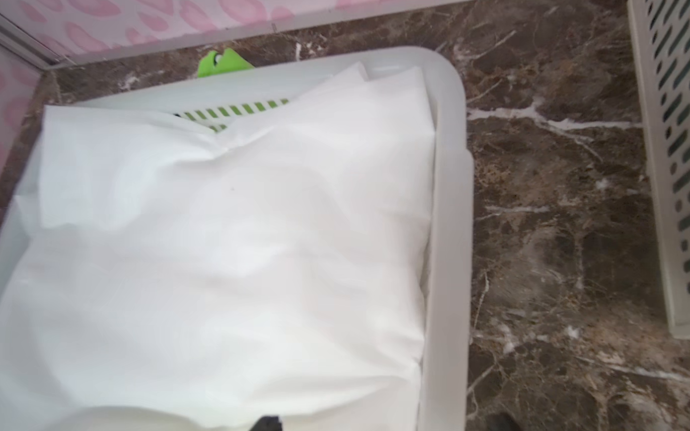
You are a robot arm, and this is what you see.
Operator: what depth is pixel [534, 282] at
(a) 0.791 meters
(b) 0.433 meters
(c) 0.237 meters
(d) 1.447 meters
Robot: c
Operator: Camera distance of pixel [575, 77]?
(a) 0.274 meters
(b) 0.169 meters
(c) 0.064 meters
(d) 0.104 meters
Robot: a
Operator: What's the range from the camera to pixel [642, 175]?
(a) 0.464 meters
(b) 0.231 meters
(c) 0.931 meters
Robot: b
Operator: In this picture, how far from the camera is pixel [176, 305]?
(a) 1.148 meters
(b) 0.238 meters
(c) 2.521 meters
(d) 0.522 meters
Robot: b
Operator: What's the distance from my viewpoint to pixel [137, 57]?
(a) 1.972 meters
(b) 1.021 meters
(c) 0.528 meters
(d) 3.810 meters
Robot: c
